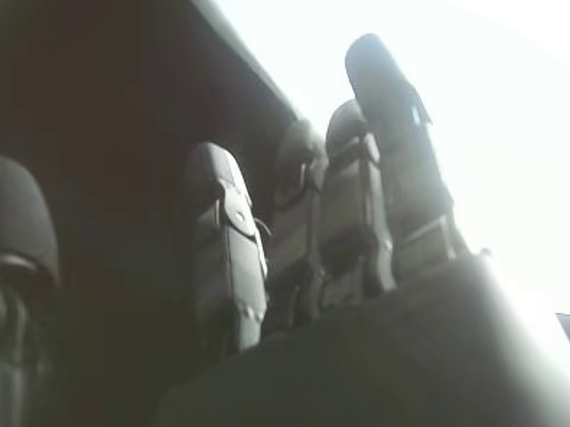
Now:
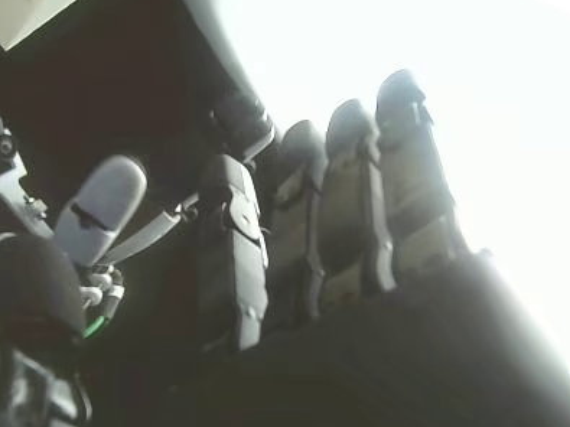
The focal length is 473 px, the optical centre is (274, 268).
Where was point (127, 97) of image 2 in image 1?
[118, 80]
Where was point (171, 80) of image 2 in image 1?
[160, 54]
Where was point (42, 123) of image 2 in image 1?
[35, 121]
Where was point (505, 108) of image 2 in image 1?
[543, 26]
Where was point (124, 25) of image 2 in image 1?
[103, 1]
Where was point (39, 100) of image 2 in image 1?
[28, 97]
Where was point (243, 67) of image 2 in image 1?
[232, 26]
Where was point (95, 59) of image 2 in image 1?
[79, 44]
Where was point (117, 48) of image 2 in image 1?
[99, 28]
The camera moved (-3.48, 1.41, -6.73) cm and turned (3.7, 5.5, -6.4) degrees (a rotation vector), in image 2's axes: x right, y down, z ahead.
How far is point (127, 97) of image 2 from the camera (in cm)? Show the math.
Same point in image 1: (118, 80)
Lens distortion: small
With the camera's turn undone = (118, 80) rotated by (-3.7, -5.5, 6.4) degrees = (91, 90)
Shift in x = 91 - 127 = -36 px
Pixels from centre = 91 - 274 = -183 px
Depth = (focal length · move right - pixels from centre · move ahead) / shift = (473 · (-3.48) - (-183) · (-6.73)) / (-36) = (-1646.04 - 1231.59) / (-36) = -2877.63 / (-36) = 79.9 cm
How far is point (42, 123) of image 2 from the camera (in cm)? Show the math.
Same point in image 1: (35, 121)
Lens distortion: small
With the camera's turn undone = (35, 121) rotated by (-3.7, -5.5, 6.4) degrees = (-2, 118)
Shift in x = -2 - 42 = -44 px
Pixels from centre = -2 - 274 = -276 px
Depth = (focal length · move right - pixels from centre · move ahead) / shift = (473 · (-3.48) - (-276) · (-6.73)) / (-44) = (-1646.04 - 1857.48) / (-44) = -3503.52 / (-44) = 79.6 cm
